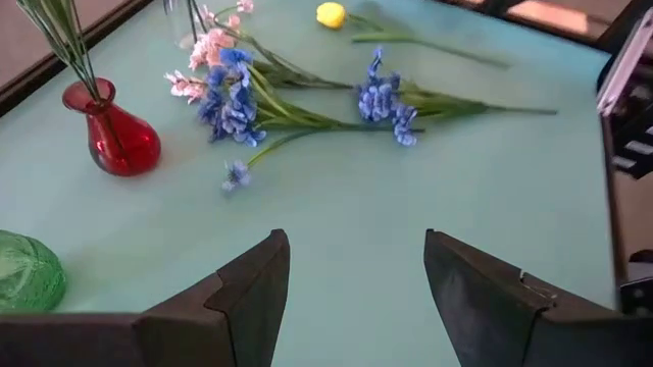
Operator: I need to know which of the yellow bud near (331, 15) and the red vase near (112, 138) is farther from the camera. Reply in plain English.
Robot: The more distant is the yellow bud.
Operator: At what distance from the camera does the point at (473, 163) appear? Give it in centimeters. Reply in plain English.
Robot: Depth: 42.1 centimetres.
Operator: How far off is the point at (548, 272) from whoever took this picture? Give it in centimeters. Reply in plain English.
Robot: That's 35.3 centimetres.
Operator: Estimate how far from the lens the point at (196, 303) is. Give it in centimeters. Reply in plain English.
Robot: Roughly 6.1 centimetres.
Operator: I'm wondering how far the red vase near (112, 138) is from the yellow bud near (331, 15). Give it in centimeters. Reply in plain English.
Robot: Looks like 37.2 centimetres.
